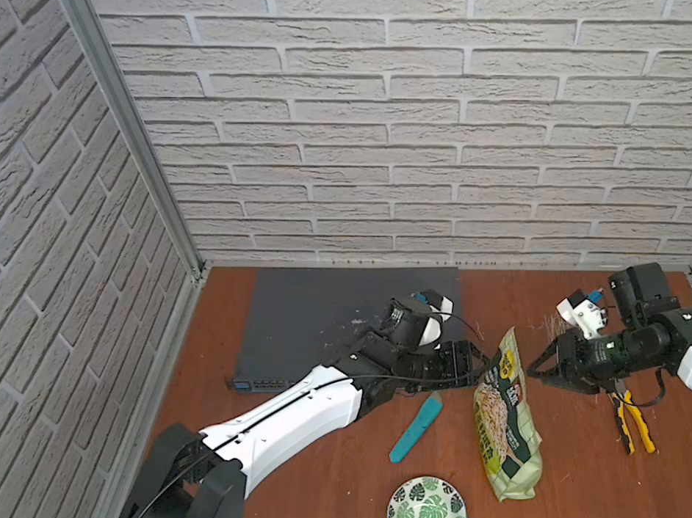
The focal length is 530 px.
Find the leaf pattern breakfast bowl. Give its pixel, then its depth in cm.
(426, 515), 86.2 cm
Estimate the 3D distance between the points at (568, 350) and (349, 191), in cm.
60.6
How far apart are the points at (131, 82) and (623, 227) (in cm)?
101.4
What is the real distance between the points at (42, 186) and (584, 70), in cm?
87.5
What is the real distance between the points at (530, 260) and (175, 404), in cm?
82.7
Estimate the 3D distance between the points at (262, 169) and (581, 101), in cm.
62.5
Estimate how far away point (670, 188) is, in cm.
110.9
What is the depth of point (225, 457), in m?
0.468
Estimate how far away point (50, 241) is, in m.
0.780
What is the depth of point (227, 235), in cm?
121.0
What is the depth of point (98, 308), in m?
0.904
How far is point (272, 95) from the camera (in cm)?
95.4
